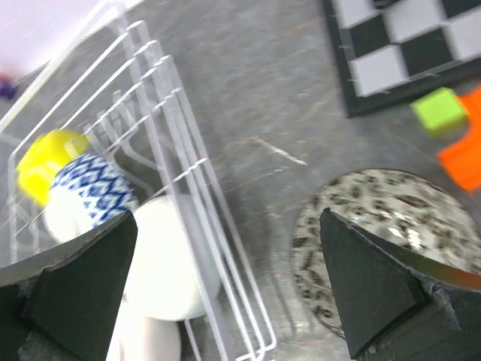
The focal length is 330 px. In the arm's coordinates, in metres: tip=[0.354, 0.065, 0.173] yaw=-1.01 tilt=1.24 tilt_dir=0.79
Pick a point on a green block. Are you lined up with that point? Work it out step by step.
Green block: pixel (439, 109)
Going straight down, the gripper lands at: (309, 239)
Gap right in the image ≈ 0.095 m
Gap up in the image ≈ 0.091 m
Image right, in the arm's axes = (cos(yaw), sin(yaw)) = (cos(-1.01), sin(-1.01)) = (0.532, -0.847)
Image up, in the arm's axes = (-sin(yaw), cos(yaw)) = (0.847, 0.532)
Move = gap right × image right + gap up × image up = 0.095 × (0.532, -0.847) + 0.091 × (0.847, 0.532) = (0.128, -0.032) m
Goal = tip + move = (0.354, 0.065) + (0.128, -0.032) = (0.482, 0.033) m
Distance to move = √(0.128² + (-0.032)²) = 0.132 m
Lined up (within 0.02 m)? 0.132 ≥ 0.02, so no
